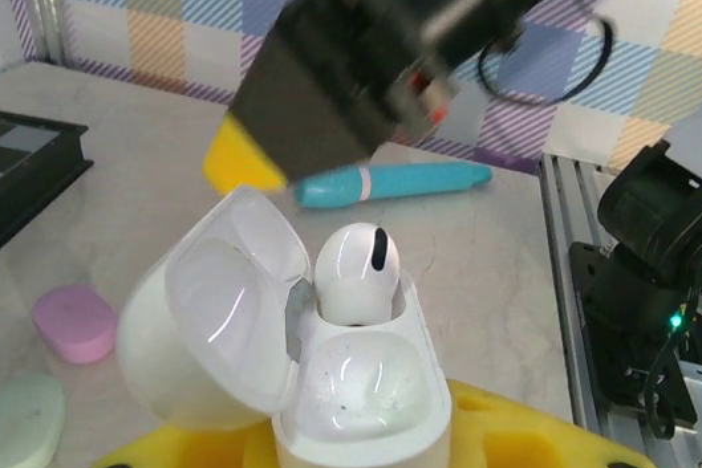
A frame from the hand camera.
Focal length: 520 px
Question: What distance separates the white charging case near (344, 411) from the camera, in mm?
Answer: 57 mm

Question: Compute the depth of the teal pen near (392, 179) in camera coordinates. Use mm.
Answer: 535 mm

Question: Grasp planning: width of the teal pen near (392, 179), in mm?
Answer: 33 mm

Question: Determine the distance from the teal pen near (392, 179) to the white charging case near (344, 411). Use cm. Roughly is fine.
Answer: 48 cm

